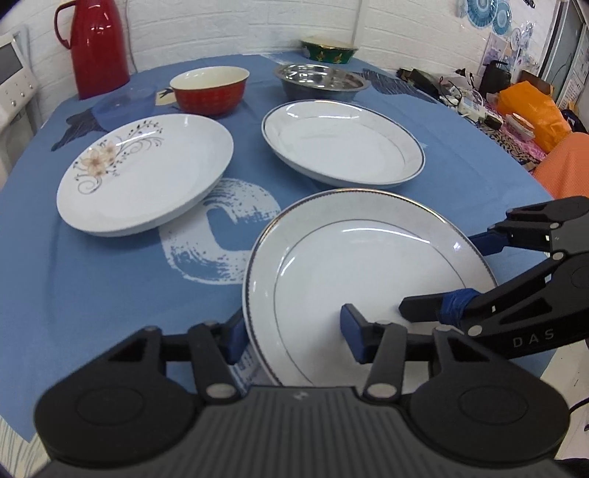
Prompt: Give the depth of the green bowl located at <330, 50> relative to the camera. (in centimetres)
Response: 58.1

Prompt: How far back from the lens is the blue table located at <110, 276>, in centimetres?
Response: 17.1

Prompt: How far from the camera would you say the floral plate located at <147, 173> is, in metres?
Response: 0.241

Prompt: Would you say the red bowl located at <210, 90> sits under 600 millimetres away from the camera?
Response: yes

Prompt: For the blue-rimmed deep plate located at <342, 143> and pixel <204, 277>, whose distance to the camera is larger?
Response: blue-rimmed deep plate located at <342, 143>

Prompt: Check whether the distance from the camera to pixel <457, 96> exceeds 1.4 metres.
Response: no

